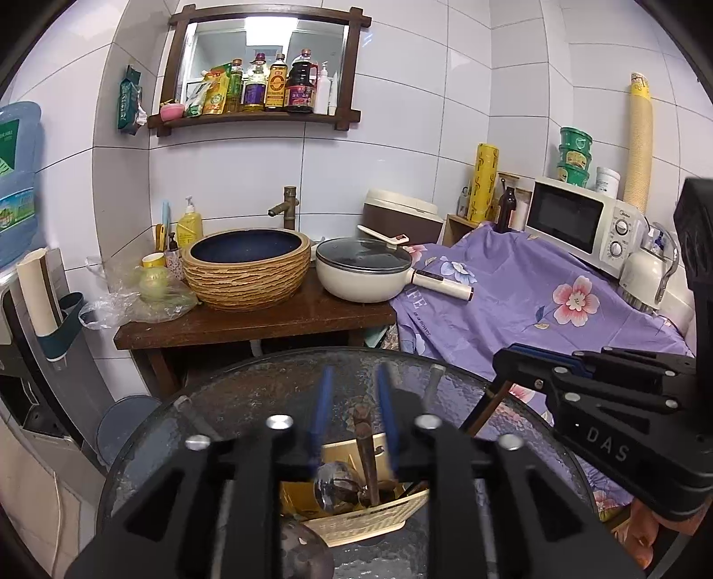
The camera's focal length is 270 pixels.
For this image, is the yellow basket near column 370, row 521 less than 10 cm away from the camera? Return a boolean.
False
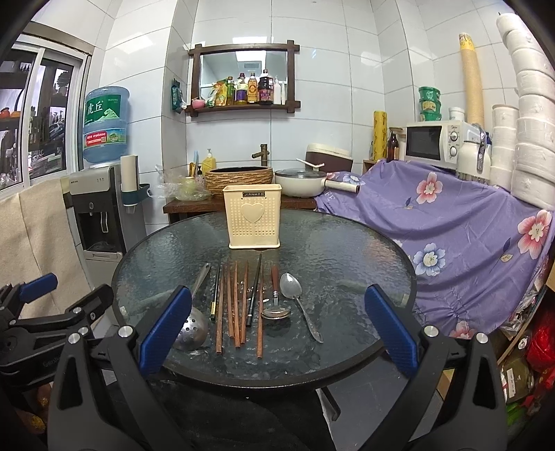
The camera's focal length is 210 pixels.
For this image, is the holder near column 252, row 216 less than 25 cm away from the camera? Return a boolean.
False
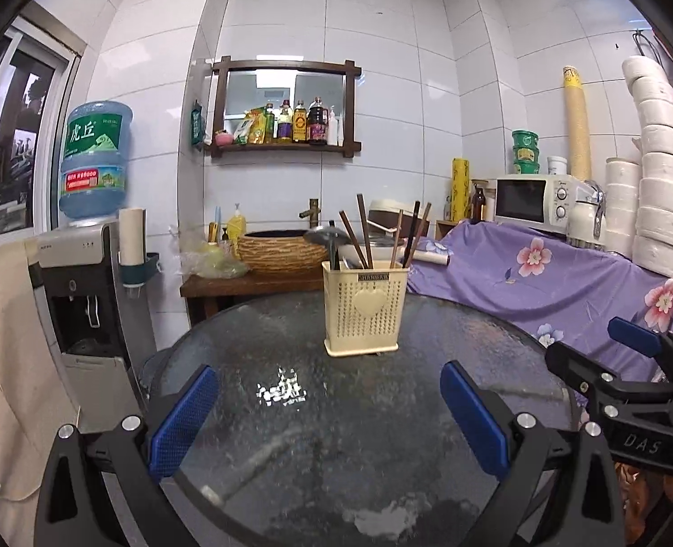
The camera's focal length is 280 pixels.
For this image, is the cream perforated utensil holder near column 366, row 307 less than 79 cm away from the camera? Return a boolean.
True
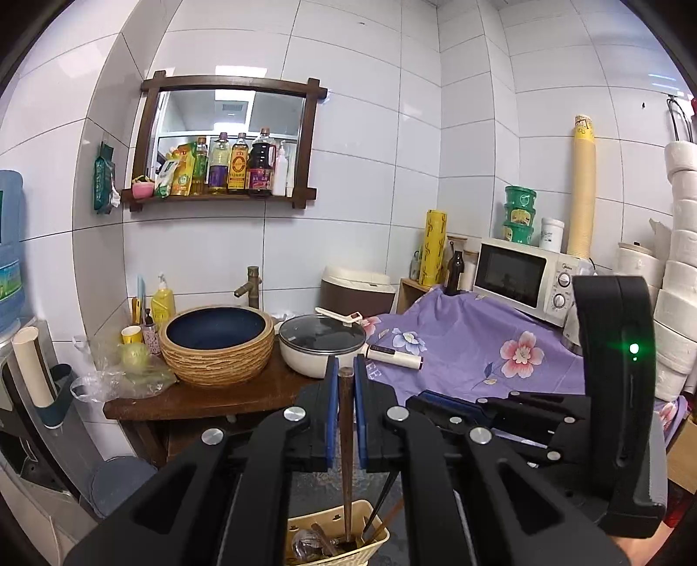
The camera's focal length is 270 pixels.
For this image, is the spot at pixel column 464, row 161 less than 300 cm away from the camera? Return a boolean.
True
